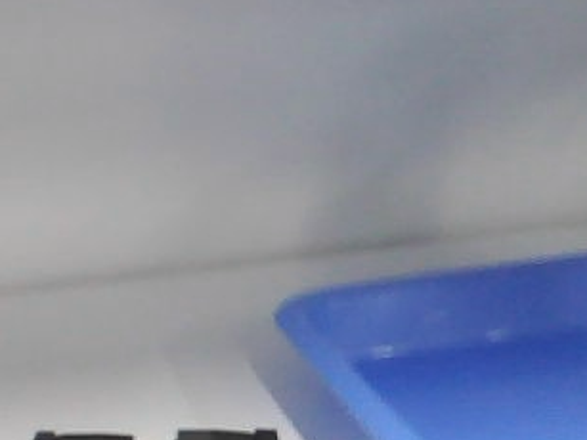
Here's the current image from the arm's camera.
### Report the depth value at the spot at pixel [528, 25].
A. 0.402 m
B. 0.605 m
B.

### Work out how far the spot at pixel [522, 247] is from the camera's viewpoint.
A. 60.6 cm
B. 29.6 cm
A.

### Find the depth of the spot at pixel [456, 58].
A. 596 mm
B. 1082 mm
A.

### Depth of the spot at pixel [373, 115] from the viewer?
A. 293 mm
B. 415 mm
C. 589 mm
C.

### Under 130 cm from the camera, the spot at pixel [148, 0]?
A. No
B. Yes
B.

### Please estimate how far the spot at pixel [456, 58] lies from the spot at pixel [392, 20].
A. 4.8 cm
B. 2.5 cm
A.

